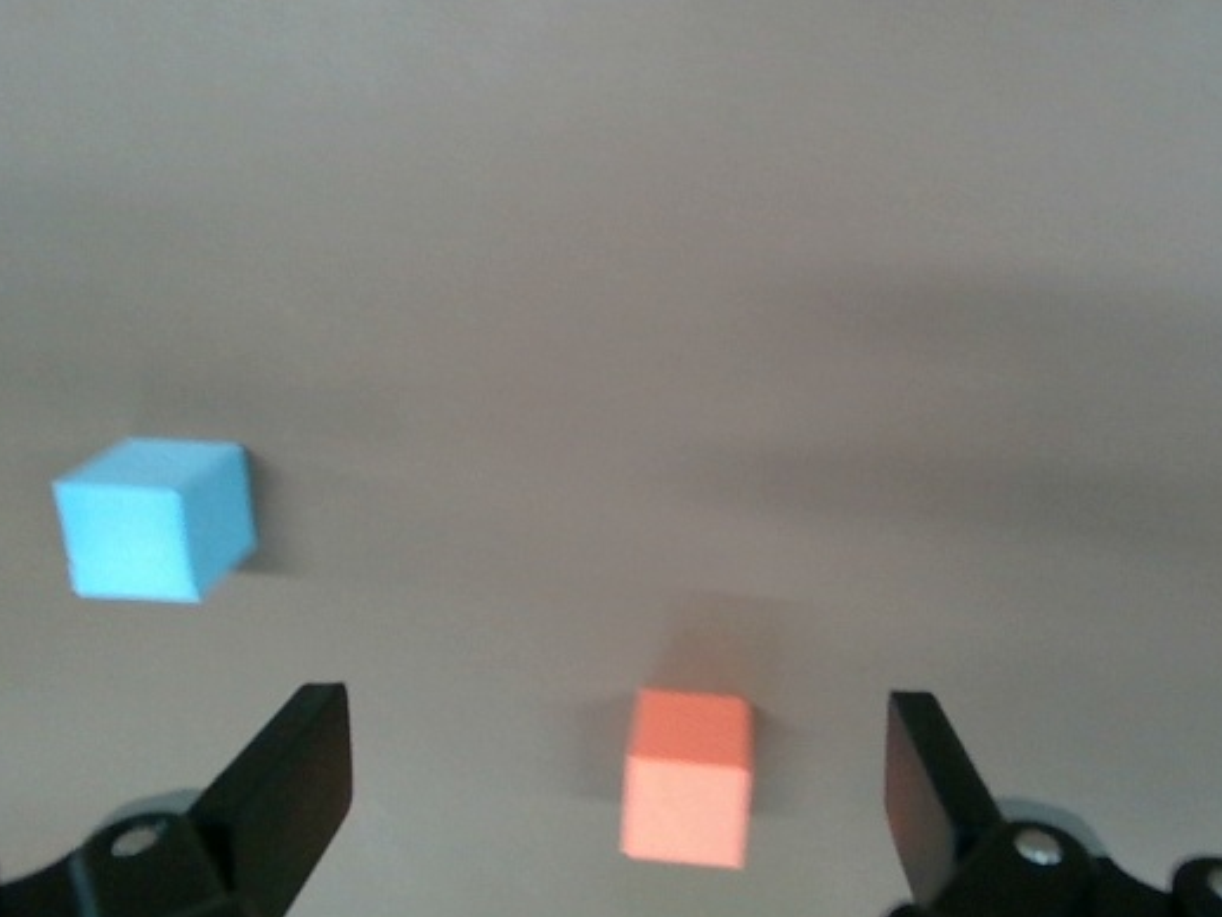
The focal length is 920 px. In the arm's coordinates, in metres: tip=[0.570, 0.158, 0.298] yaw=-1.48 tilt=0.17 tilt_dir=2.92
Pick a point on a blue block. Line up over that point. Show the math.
Blue block: at (157, 518)
Spot straight below the gripper: (689, 329)
Gap right in the picture ≈ -0.253 m
Gap up in the picture ≈ -0.078 m
Picture right, in the arm's axes = (cos(yaw), sin(yaw)) = (cos(-1.48), sin(-1.48)) = (0.091, -0.996)
Picture up, in the arm's axes = (-sin(yaw), cos(yaw)) = (0.996, 0.091)
Move = gap right * picture right + gap up * picture up = -0.253 * (0.091, -0.996) + (-0.078) * (0.996, 0.091) = (-0.101, 0.245) m
New position = tip + move = (0.570, 0.158) + (-0.101, 0.245) = (0.469, 0.403) m
Distance to move = sqrt((-0.101)^2 + 0.245^2) = 0.265 m
Already lined up (within 0.02 m)? 0.265 >= 0.02, so no
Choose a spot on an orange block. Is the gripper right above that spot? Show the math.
Orange block: at (689, 778)
Spot straight below the gripper: (689, 329)
Gap right in the picture ≈ -0.001 m
Gap up in the picture ≈ -0.223 m
Picture right, in the arm's axes = (cos(yaw), sin(yaw)) = (cos(-1.48), sin(-1.48)) = (0.091, -0.996)
Picture up, in the arm's axes = (-sin(yaw), cos(yaw)) = (0.996, 0.091)
Move = gap right * picture right + gap up * picture up = -0.001 * (0.091, -0.996) + (-0.223) * (0.996, 0.091) = (-0.222, -0.019) m
New position = tip + move = (0.570, 0.158) + (-0.222, -0.019) = (0.348, 0.139) m
Distance to move = sqrt((-0.222)^2 + (-0.019)^2) = 0.223 m
Lined up (within 0.02 m)? 0.223 >= 0.02, so no
